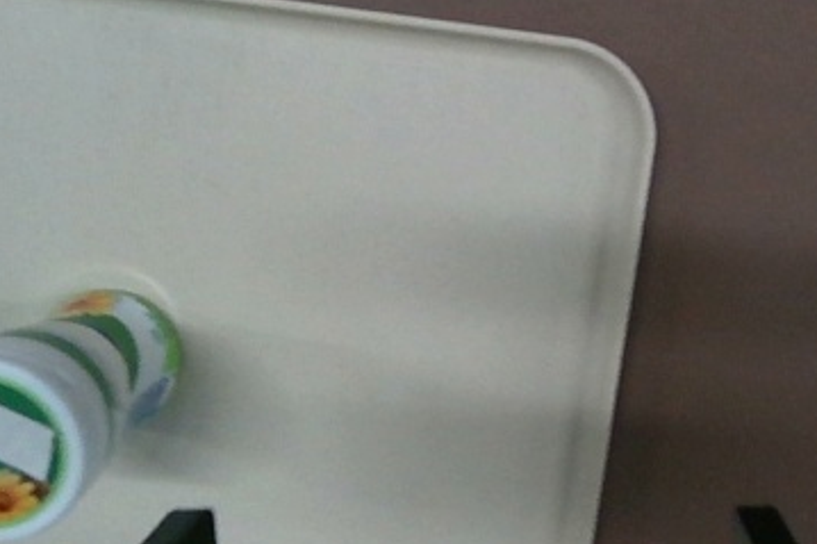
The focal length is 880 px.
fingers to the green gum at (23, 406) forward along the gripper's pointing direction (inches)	3
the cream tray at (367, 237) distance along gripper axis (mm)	171
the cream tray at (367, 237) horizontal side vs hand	left
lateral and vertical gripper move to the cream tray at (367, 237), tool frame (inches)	left by 2, up by 1
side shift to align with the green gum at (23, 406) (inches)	left by 5
